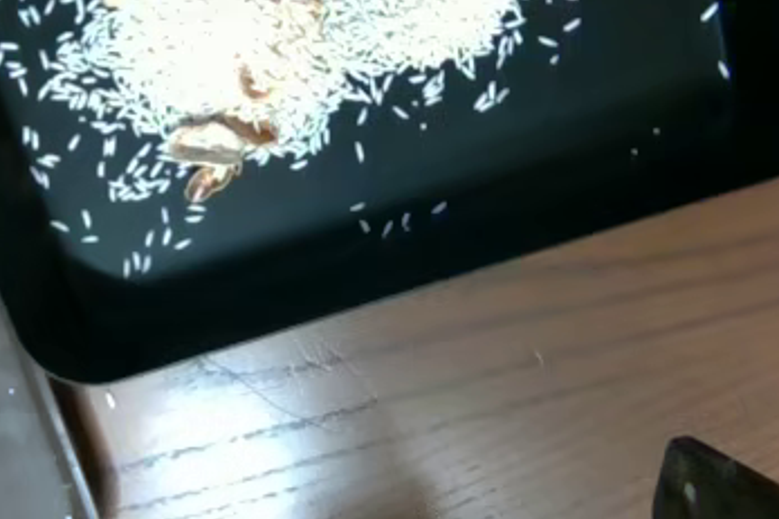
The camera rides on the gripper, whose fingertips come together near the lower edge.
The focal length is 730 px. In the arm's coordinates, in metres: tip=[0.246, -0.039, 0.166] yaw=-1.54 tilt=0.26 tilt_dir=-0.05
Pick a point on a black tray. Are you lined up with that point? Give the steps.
Black tray: at (627, 133)
Spot straight below the gripper: (292, 252)
Gap right in the image ≈ 0.120 m
Gap up in the image ≈ 0.043 m
Image right, in the arm's axes = (cos(yaw), sin(yaw)) = (cos(-1.54), sin(-1.54)) = (0.031, -1.000)
Image up, in the arm's axes = (-sin(yaw), cos(yaw)) = (1.000, 0.031)
Move = gap right × image right + gap up × image up = 0.120 × (0.031, -1.000) + 0.043 × (1.000, 0.031) = (0.047, -0.119) m
Target = tip + move = (0.246, -0.039) + (0.047, -0.119) = (0.293, -0.158) m
Distance to move = √(0.047² + (-0.119)²) = 0.128 m
Lined up (within 0.02 m)? 0.128 ≥ 0.02, so no
